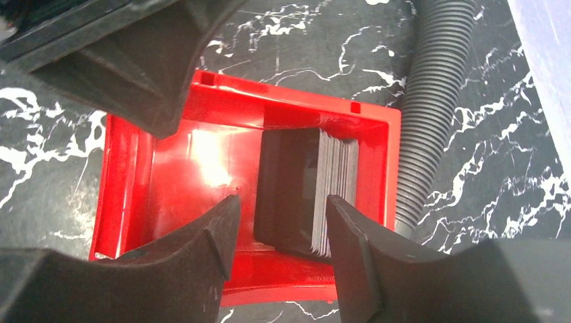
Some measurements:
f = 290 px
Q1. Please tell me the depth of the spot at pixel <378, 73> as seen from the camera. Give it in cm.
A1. approx. 28.1 centimetres

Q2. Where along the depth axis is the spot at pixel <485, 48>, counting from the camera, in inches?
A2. approx. 13.2 inches

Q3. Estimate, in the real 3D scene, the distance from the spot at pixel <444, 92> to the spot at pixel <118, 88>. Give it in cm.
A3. approx. 24.6 centimetres

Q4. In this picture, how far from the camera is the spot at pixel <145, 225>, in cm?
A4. approx. 20.3 centimetres

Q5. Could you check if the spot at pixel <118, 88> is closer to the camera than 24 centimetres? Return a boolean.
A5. true

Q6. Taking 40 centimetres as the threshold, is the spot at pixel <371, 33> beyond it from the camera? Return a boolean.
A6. false

